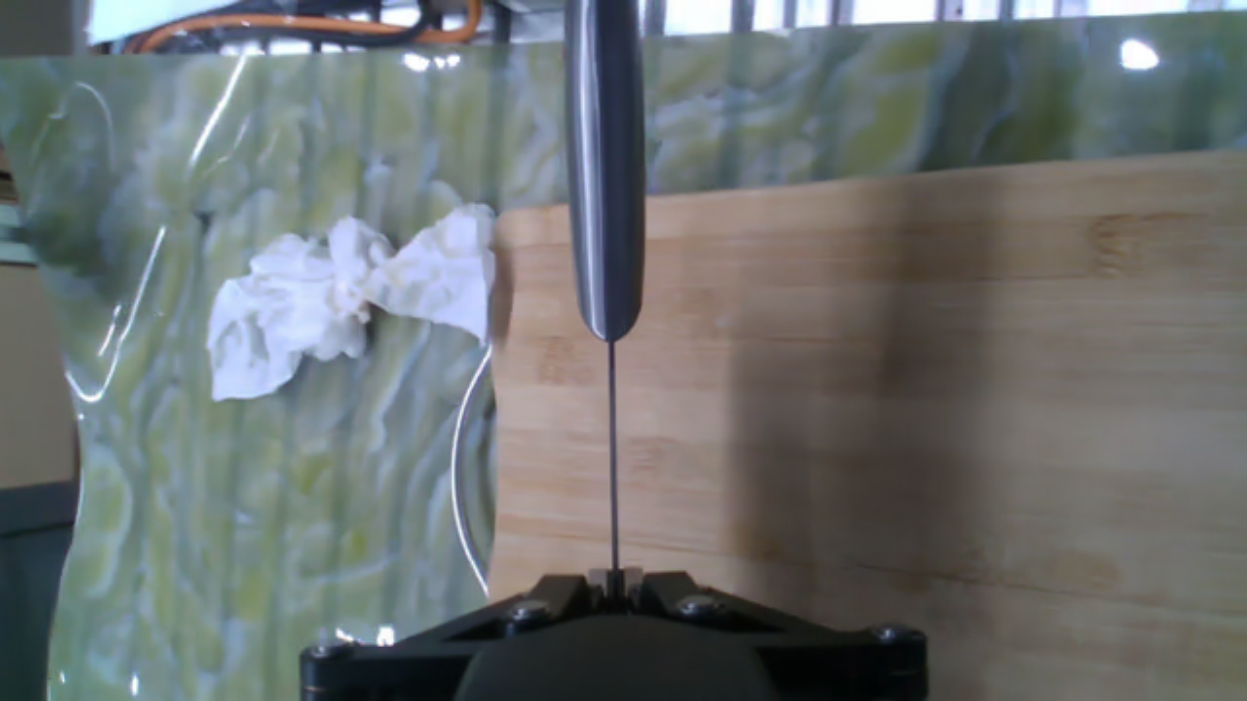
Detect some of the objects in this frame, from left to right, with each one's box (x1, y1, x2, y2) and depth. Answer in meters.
crumpled white tissue: [207, 204, 495, 401], 0.453 m
wooden cutting board: [491, 152, 1247, 701], 0.294 m

